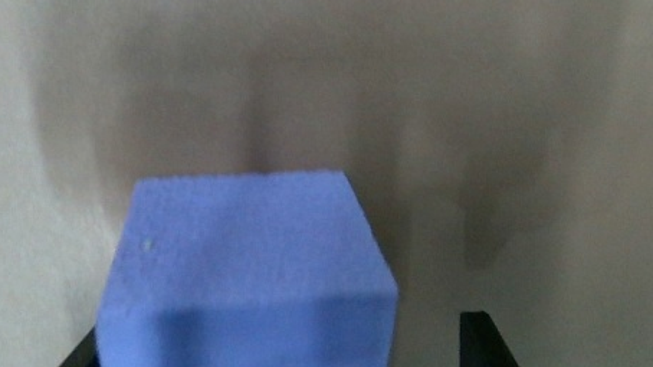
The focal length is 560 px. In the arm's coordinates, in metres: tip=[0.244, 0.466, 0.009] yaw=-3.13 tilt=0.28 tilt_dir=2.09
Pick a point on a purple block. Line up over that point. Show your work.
Purple block: at (246, 317)
Spot straight below the gripper: (293, 290)
Gap right in the image ~ -0.013 m
Gap up in the image ~ 0.043 m (measured parallel to the ground, though from here the point appears below the landing spot)
Image right, in the arm's axes = (cos(yaw), sin(yaw)) = (cos(-3.13), sin(-3.13)) = (-1.000, -0.012)
Image up, in the arm's axes = (-sin(yaw), cos(yaw)) = (0.012, -1.000)
Move = gap right * image right + gap up * image up = -0.013 * (-1.000, -0.012) + 0.043 * (0.012, -1.000) = (0.014, -0.043) m
Goal = tip + move = (0.244, 0.466) + (0.014, -0.043) = (0.258, 0.423) m
Distance to move = sqrt(0.014**2 + (-0.043)**2) = 0.045 m
Lined up to begin with (within 0.02 m)? 0.045 >= 0.02, so no
